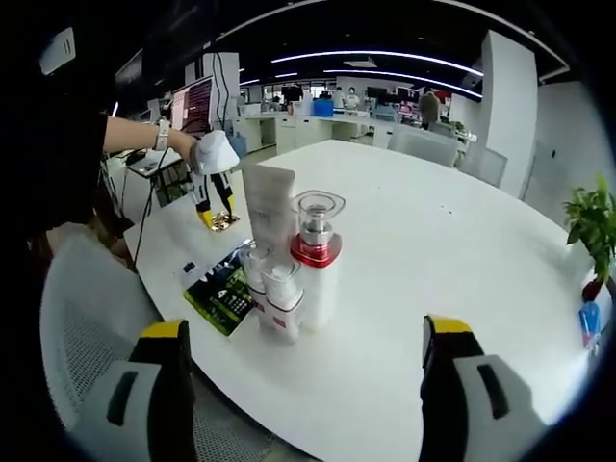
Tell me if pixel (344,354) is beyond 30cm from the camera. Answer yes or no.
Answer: no
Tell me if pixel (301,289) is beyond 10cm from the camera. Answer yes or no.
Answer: yes
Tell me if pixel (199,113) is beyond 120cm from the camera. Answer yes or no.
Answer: no
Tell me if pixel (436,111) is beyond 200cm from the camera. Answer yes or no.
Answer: yes
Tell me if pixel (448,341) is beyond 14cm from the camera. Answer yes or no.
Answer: no
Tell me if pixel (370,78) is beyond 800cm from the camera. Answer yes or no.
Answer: no
